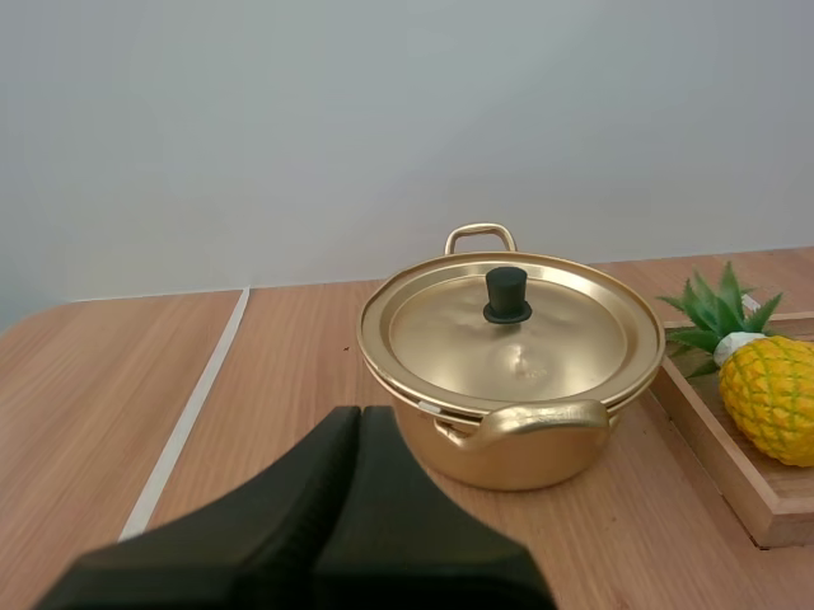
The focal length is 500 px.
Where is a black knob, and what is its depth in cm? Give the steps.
Location: (506, 308)
Opposite edges: (507, 267), (507, 323)
Size in the image = 323 - 267 = 56 px
Actual size ≈ 3.1 cm
Distance = focal length × actual size / size in the image = 500 × 3.1 / 56 = 27.7 cm
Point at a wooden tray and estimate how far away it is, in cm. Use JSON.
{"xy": [770, 494], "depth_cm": 22.9}
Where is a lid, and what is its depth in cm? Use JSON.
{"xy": [478, 333], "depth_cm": 27.2}
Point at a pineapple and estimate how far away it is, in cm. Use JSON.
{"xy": [767, 371], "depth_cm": 25.1}
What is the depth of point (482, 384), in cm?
24.2
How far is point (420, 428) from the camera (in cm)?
25.5
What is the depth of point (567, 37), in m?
0.388
